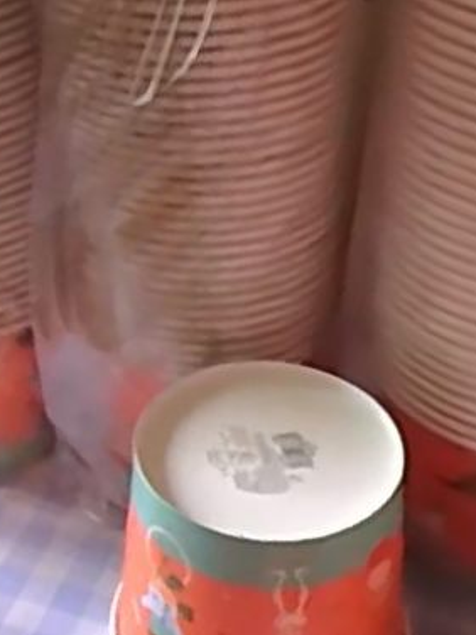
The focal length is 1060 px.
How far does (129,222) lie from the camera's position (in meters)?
0.559

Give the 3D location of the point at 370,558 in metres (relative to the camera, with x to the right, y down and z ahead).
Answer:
(0.062, 0.114, 0.514)

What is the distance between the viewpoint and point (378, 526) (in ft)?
1.652

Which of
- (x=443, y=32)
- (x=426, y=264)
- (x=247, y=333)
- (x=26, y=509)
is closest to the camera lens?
(x=443, y=32)

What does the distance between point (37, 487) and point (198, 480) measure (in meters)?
0.260

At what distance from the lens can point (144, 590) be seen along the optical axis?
53.8cm

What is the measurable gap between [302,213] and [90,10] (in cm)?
16.4

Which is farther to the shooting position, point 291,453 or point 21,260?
point 21,260

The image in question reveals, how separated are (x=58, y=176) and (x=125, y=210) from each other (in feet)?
0.193

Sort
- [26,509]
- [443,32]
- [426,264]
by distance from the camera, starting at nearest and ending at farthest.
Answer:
[443,32] → [426,264] → [26,509]

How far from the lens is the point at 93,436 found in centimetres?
67.6

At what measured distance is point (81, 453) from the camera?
0.687 meters

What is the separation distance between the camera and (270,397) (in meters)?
0.572

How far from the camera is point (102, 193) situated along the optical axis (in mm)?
575

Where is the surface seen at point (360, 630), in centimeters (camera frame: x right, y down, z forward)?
(5.8, 15.2, 52.8)

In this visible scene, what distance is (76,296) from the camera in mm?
623

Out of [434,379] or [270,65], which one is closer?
[270,65]

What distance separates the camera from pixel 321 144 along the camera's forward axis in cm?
57.7

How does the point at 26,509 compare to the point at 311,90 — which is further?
the point at 26,509

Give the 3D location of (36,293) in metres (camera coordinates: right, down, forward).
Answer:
(-0.126, -0.015, 0.650)

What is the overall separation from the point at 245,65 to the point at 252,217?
95 millimetres

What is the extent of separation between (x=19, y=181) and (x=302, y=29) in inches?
7.82

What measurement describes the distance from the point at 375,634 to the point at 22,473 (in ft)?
0.990
